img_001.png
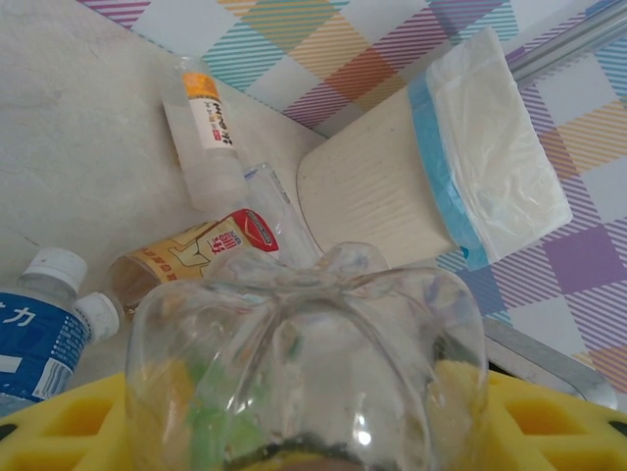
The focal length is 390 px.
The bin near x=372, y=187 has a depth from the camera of 19 inches.
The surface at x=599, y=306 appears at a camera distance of 23 inches.
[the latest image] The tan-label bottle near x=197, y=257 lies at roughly 11 inches from the camera.
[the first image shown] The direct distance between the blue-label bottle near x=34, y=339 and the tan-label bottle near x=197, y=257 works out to 5 inches.
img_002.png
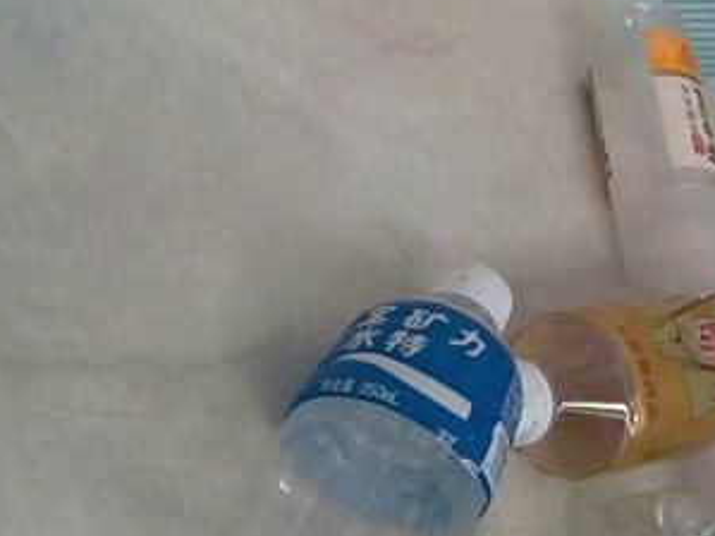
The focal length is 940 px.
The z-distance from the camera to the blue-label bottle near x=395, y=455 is 10 inches.
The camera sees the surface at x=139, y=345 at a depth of 11 inches.
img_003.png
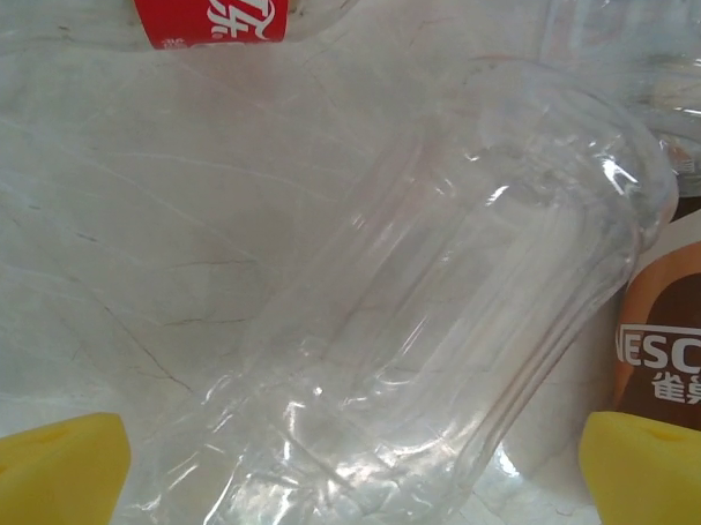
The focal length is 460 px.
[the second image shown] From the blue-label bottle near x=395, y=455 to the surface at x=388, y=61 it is 8 inches.
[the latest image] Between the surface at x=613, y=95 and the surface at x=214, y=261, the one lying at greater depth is the surface at x=613, y=95.
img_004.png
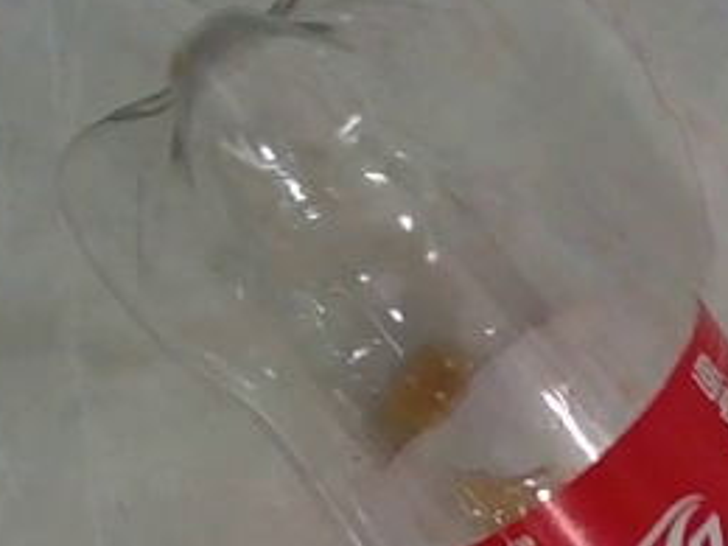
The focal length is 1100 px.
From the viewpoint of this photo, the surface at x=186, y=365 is 7 inches away.
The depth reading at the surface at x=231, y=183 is 5 inches.
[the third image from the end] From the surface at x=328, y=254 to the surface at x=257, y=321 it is 2 inches.
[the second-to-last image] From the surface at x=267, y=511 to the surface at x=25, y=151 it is 5 inches.
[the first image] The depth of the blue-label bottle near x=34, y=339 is 7 inches.
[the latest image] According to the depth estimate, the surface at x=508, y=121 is 8 inches from the camera.
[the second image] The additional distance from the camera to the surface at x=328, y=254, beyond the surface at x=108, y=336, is 3 inches.
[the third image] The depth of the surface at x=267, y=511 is 6 inches.
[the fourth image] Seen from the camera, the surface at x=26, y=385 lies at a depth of 7 inches.
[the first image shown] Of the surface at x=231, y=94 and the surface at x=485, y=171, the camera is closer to the surface at x=485, y=171.
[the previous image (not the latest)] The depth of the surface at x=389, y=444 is 6 inches.
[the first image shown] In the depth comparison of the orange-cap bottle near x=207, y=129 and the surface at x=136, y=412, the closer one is the surface at x=136, y=412.
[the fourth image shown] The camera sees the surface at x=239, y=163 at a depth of 5 inches.
